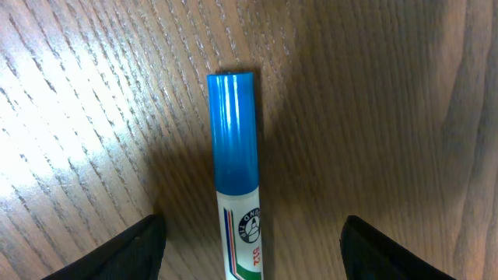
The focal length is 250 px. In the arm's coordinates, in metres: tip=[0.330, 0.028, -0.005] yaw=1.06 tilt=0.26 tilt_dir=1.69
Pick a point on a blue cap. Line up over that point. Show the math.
Blue cap: pixel (236, 155)
Where the gripper would land: (248, 229)
Error right in the image ~ -0.005 m
Error up in the image ~ 0.033 m
Image right, in the arm's axes = (cos(yaw), sin(yaw)) = (cos(1.06), sin(1.06)) = (0.489, 0.872)
Image up, in the arm's axes = (-sin(yaw), cos(yaw)) = (-0.872, 0.489)
Move = error right * image right + error up * image up = -0.005 * (0.489, 0.872) + 0.033 * (-0.872, 0.489) = (-0.031, 0.012) m
New position = tip + move = (0.330, 0.028) + (-0.031, 0.012) = (0.299, 0.040) m
Length of the move = sqrt((-0.031)**2 + 0.012**2) = 0.033 m
Lined up before the move (within 0.02 m)? 0.033 >= 0.02, so no
